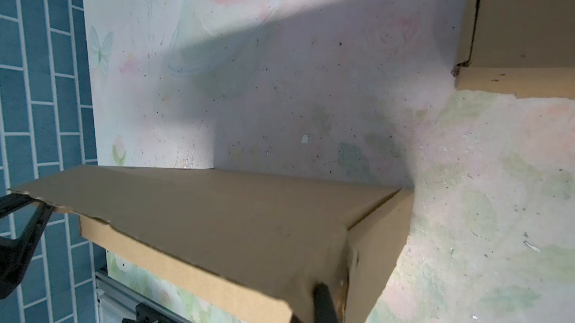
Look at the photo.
> tell me up or down in the wrist image to point at the cardboard at pixel (560, 18)
Reply in plain English.
I'd say up.
> Let me know the depth of the cardboard at pixel (560, 18). Reply in plain English.
Roughly 14.8 cm.
> Which way is the cardboard at pixel (560, 18) from the fingertips, left or right, and how far? Reply in plain English.
15.0 cm right.
